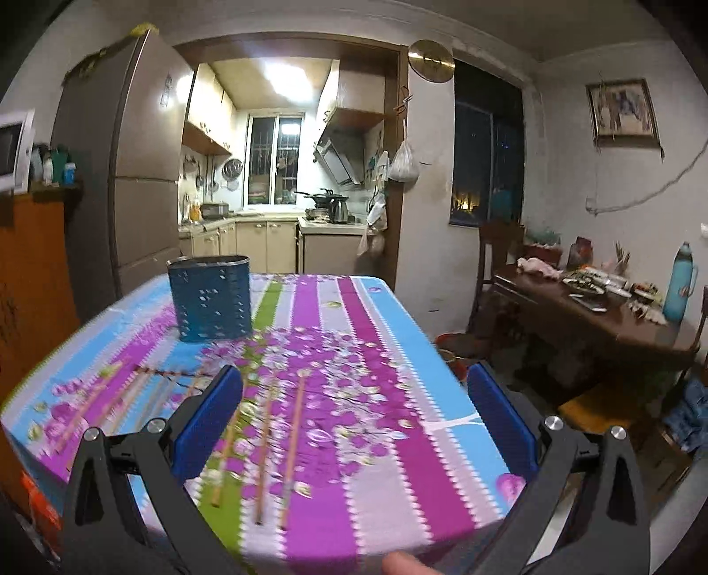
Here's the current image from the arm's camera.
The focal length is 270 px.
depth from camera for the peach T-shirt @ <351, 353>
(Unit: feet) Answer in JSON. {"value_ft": null}
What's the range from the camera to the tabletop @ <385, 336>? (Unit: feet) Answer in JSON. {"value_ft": 1.7}
